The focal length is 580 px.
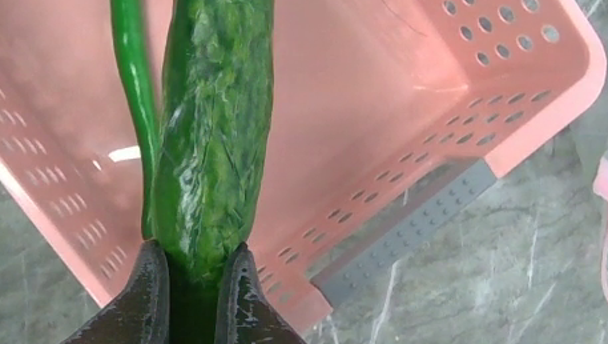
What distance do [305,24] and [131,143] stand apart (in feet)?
0.345

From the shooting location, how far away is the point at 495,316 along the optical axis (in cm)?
32.0

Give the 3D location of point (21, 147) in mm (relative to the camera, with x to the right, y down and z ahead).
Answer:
(-111, -10, 215)

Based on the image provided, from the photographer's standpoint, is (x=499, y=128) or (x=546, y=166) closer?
(x=499, y=128)

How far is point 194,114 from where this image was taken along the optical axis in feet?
0.428

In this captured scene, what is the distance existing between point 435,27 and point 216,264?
0.726 feet

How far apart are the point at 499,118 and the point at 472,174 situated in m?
0.041

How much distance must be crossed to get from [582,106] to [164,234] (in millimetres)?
179

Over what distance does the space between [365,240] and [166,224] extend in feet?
0.365

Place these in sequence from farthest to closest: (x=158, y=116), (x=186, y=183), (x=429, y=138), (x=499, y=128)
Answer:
(x=429, y=138)
(x=158, y=116)
(x=499, y=128)
(x=186, y=183)

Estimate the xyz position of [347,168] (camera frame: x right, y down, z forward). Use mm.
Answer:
(21, -2, 299)

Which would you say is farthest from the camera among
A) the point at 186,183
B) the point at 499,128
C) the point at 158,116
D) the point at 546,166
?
the point at 546,166

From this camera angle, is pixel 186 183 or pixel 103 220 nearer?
pixel 186 183

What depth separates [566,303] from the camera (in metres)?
0.330

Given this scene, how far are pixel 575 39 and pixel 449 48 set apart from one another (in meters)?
0.077

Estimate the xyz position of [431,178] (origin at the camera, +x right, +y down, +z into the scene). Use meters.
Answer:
(0.051, 0.003, 0.240)

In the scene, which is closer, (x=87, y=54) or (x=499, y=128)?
(x=499, y=128)

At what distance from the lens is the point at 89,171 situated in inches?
10.52

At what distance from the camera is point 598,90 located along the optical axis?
0.237 metres

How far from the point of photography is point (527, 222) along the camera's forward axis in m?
0.324

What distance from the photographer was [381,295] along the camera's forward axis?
0.306 metres

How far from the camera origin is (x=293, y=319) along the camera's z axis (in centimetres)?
20.9

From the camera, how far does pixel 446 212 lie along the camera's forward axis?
22.2cm
